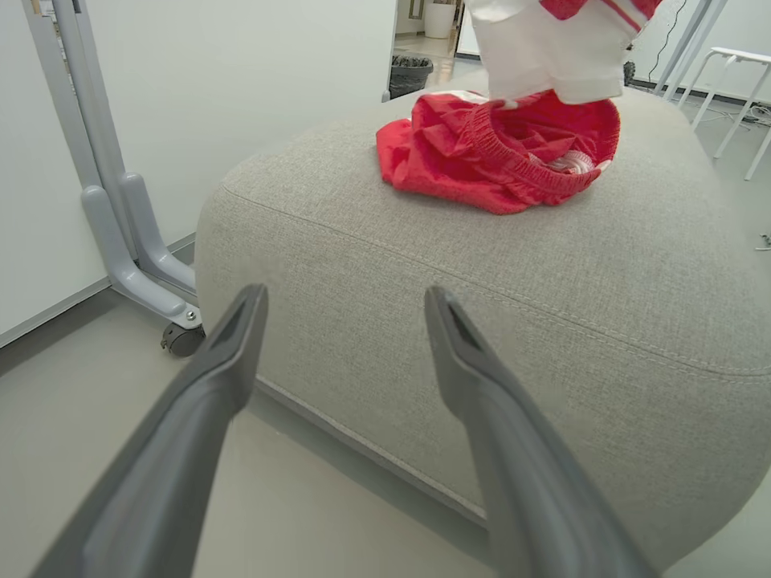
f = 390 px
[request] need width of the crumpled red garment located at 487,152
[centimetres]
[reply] 9.1 cm.
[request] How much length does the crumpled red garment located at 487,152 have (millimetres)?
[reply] 214 mm.
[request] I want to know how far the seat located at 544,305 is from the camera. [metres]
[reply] 0.276 m.
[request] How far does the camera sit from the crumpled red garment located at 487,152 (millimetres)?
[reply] 305 mm.
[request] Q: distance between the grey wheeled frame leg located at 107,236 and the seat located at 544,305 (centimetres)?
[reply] 63.1 cm.
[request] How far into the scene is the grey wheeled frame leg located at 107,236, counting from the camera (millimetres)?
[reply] 628 mm.
